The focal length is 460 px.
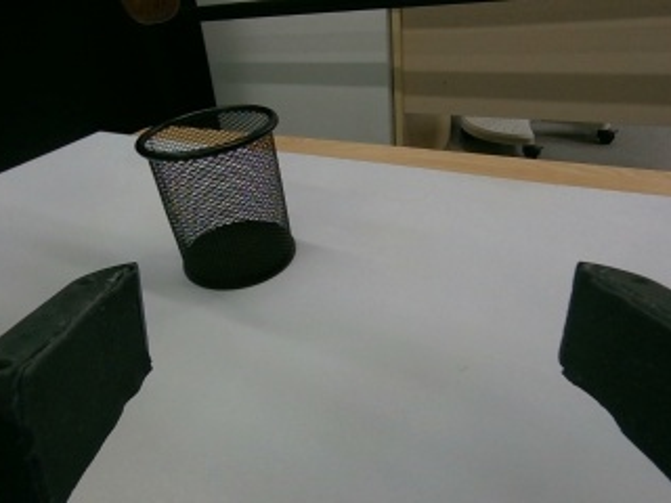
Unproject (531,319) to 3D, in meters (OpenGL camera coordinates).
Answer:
(0.108, -0.038, -0.256)

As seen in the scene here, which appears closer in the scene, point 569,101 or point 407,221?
point 407,221

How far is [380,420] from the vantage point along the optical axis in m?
0.210

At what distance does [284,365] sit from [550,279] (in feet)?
0.553

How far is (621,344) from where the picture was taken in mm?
80

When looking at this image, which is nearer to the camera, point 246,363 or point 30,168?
point 246,363

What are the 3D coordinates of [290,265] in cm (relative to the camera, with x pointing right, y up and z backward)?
(-3.2, -1.0, -32.3)

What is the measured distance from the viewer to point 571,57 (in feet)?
4.053

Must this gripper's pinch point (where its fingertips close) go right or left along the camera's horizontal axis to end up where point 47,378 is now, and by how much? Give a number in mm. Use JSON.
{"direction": "left", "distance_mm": 41}

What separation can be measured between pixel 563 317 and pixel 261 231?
0.609 feet

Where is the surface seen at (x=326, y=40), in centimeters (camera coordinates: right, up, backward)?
(-3.2, 69.0, -148.8)

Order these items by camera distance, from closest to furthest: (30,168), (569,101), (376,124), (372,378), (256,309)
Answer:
(372,378)
(256,309)
(30,168)
(569,101)
(376,124)

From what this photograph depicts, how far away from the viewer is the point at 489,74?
135.5 centimetres

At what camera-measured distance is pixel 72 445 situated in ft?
0.209

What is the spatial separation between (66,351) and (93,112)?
1.412 metres

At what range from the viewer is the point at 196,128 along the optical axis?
1.030 feet

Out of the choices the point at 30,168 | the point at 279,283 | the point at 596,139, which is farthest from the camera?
the point at 596,139

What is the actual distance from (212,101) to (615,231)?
1.585m

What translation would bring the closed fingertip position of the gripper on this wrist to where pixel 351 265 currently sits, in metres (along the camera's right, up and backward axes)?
(0.007, -0.003, -0.204)

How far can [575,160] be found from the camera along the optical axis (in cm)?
181.0

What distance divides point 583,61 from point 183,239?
1.298 meters

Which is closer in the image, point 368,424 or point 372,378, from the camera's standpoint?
point 368,424

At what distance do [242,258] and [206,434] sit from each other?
0.392ft

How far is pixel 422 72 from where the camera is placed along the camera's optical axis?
1440mm

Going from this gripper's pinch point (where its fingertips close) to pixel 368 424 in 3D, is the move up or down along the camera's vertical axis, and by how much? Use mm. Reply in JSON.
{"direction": "down", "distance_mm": 73}

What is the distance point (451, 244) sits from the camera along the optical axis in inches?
12.87

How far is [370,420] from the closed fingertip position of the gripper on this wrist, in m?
0.122
